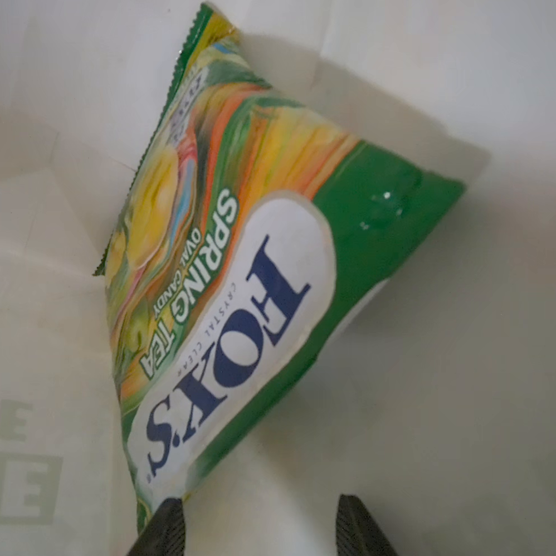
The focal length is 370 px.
The green packet @ x=276, y=215 — how much sideways and how much up or down to line up?
A) 0.6 cm right / 6.3 cm down B) 0.6 cm right / 6.3 cm up

B)

Along the approach vector, what's the offset from the TCP to the green packet @ x=276, y=215?
A) 3.4 cm B) 1.6 cm

A)

